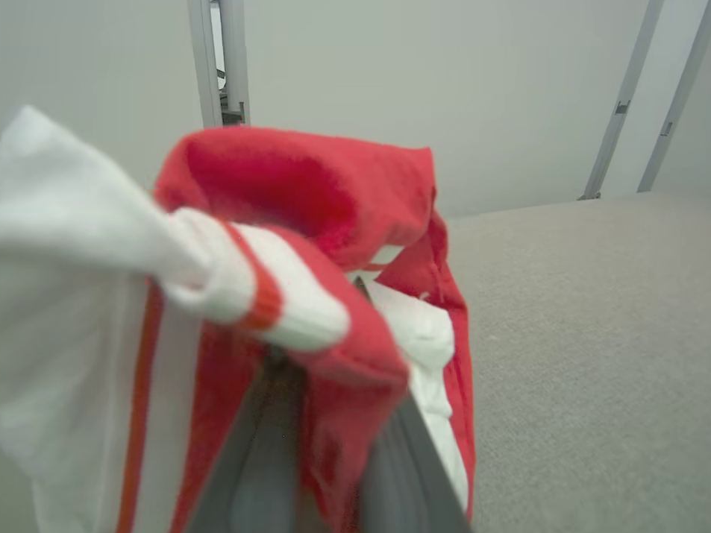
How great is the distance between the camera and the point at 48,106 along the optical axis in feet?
1.541

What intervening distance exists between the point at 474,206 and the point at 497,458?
2.780 feet

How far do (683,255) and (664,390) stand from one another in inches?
11.00

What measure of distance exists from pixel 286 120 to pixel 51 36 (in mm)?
351

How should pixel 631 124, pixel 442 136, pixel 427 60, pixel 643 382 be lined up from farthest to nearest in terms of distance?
pixel 631 124
pixel 442 136
pixel 427 60
pixel 643 382

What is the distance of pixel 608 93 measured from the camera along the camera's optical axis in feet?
3.351

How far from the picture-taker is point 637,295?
361 millimetres

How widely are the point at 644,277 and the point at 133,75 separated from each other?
2.310 ft

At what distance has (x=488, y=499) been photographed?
0.195 m

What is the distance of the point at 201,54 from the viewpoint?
0.537 m

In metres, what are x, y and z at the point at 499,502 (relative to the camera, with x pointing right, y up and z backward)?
(0.075, -0.125, -0.193)

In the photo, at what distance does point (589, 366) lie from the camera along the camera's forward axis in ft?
0.904

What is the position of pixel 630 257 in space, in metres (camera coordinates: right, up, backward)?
(0.320, 0.010, -0.437)

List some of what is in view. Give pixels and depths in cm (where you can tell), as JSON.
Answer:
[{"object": "seat", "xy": [604, 335], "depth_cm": 30.6}, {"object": "jersey", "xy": [276, 223]}]

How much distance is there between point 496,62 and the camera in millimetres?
799

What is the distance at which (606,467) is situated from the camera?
0.686ft

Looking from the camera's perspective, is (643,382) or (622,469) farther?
(643,382)

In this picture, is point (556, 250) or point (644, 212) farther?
point (644, 212)
